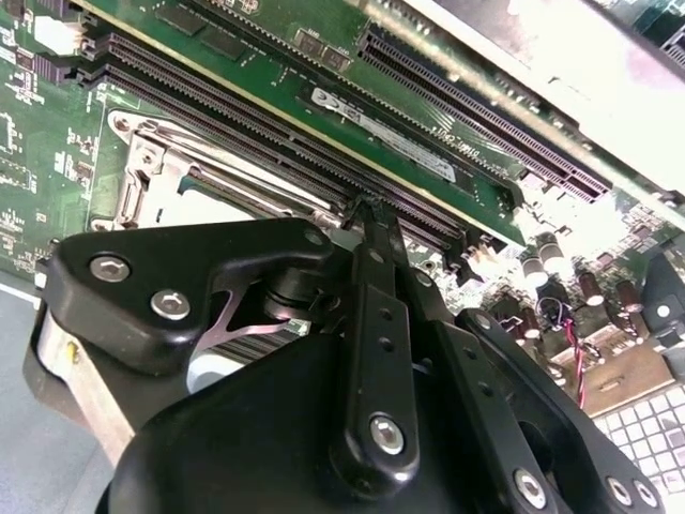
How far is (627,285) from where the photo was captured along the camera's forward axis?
0.168 metres

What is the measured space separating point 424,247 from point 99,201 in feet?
0.442

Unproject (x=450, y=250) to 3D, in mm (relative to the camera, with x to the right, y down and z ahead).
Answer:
(41, -1, 161)

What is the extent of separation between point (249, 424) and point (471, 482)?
38 mm

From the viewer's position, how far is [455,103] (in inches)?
4.71

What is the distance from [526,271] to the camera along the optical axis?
166 millimetres

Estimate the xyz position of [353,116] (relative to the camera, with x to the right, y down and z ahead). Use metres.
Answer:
(0.004, -0.039, 0.119)

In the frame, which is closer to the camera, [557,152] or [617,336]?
[557,152]

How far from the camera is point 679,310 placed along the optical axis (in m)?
0.152

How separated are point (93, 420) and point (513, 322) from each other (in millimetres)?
156

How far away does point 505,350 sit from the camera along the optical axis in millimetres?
109

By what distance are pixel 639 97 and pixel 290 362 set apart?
0.225ft

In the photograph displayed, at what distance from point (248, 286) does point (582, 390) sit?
13.4 cm

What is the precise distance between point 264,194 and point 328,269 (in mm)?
56

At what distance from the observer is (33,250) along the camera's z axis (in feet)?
0.654

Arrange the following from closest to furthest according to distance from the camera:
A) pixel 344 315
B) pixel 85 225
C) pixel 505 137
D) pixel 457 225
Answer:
1. pixel 344 315
2. pixel 505 137
3. pixel 457 225
4. pixel 85 225

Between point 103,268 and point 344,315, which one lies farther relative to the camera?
point 344,315

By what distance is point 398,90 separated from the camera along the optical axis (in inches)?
5.08

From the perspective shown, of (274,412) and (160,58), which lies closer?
(274,412)

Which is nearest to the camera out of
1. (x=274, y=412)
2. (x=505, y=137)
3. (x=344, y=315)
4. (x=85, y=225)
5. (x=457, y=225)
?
(x=274, y=412)

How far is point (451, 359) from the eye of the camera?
89mm

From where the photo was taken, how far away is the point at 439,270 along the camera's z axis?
178 millimetres

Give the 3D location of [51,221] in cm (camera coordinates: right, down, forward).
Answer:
(-12.7, -1.4, 18.4)
